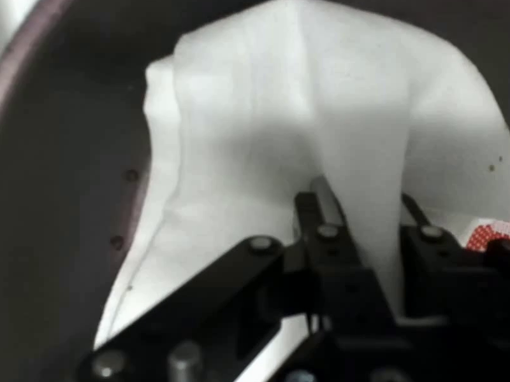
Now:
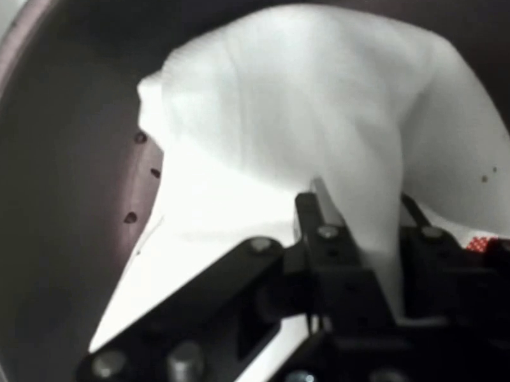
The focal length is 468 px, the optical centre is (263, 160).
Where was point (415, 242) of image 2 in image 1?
on the gripper
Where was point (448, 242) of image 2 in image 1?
on the gripper
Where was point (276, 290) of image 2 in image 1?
on the gripper
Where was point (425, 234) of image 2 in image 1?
on the gripper
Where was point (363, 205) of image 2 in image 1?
moved
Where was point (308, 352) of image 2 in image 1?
on the gripper
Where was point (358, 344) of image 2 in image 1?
on the gripper
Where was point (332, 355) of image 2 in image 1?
on the gripper
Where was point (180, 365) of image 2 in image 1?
on the gripper
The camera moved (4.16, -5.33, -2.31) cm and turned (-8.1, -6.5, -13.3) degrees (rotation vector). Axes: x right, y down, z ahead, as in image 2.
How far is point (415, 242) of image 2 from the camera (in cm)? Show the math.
In image 1: it moves with the camera, so can't triangulate
Estimated depth ≈ 12.4 cm
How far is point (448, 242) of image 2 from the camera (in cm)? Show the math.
In image 1: it moves with the camera, so can't triangulate
Estimated depth ≈ 12.6 cm
